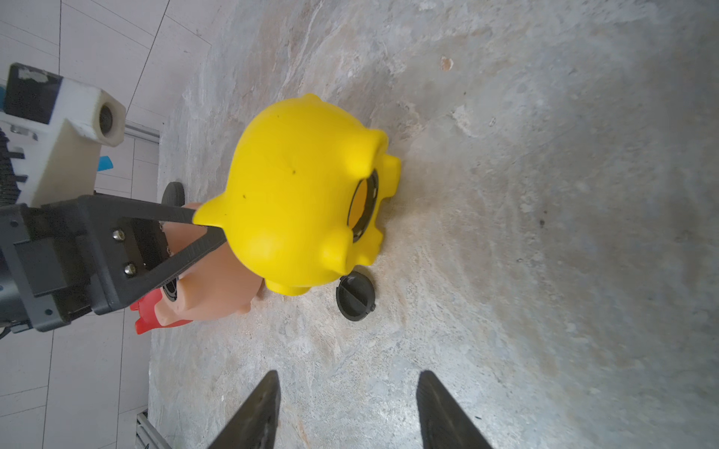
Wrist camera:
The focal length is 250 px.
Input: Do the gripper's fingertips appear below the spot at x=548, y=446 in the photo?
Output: No.
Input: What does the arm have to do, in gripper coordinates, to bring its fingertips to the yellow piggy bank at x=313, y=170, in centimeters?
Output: Go 1.8 centimeters to the left, 6.0 centimeters up and 6.0 centimeters forward.
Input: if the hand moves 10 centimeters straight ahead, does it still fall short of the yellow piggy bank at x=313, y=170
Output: no
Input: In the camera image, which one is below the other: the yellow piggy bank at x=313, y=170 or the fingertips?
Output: In the camera image, the fingertips are below the yellow piggy bank at x=313, y=170.
